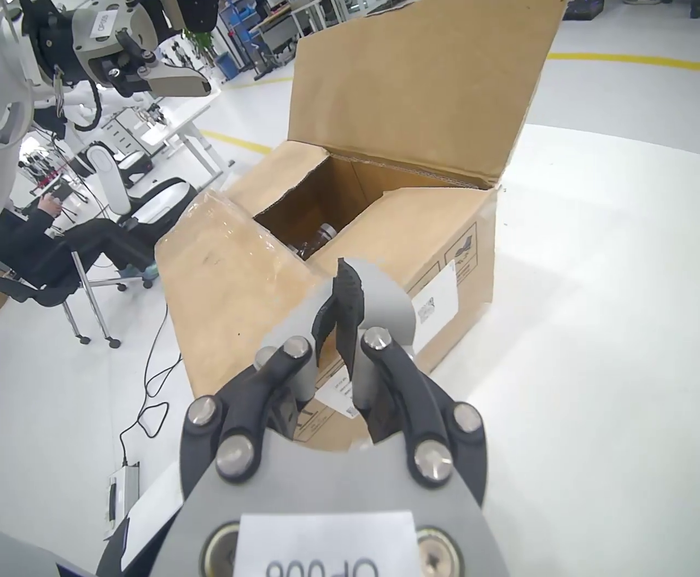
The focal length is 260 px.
- Hey, which is nearer the camera, the spot at pixel (309, 336) or the spot at pixel (391, 129)? Reply in plain English.
- Looking at the spot at pixel (309, 336) and the spot at pixel (391, 129), what sits nearer the lens is the spot at pixel (309, 336).
- Which one's further back, the spot at pixel (465, 102) or the spot at pixel (560, 401)? Reply in plain English.
- As for the spot at pixel (465, 102) and the spot at pixel (560, 401), the farther away is the spot at pixel (560, 401).
- For my depth test, please say which of the spot at pixel (437, 140) and the spot at pixel (58, 427) is the farther object. Reply in plain English.
- Of the spot at pixel (437, 140) and the spot at pixel (58, 427), the one farther from the camera is the spot at pixel (58, 427).
- What's the z-distance of the spot at pixel (527, 478) from the camera? Round it. Reply in plain English.
- The photo places the spot at pixel (527, 478) at a depth of 19 centimeters.
